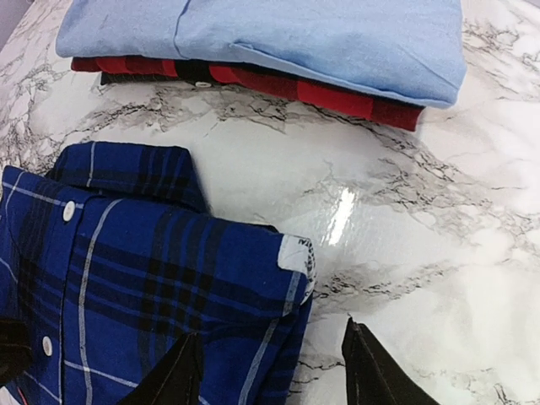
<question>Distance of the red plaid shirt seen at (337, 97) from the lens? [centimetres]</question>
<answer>13.3 centimetres.</answer>
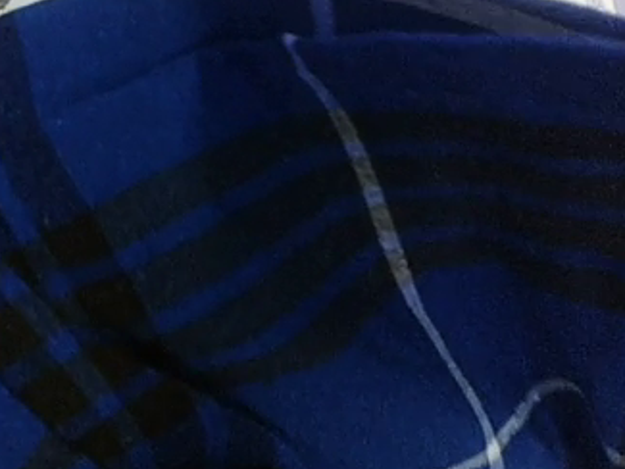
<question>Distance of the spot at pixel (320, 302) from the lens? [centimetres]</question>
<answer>11.9 centimetres.</answer>
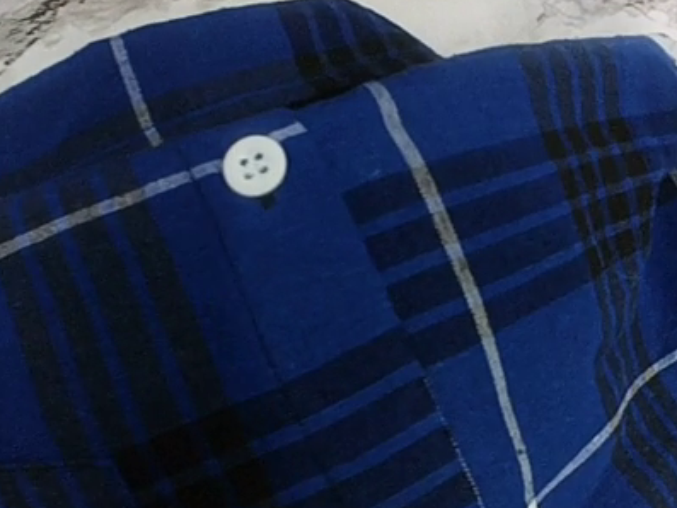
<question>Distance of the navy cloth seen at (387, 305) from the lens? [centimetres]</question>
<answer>10.9 centimetres.</answer>
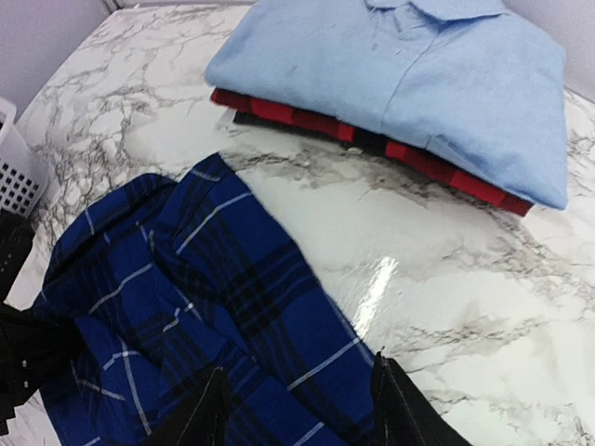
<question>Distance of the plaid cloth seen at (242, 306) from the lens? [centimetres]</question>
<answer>20.1 centimetres.</answer>
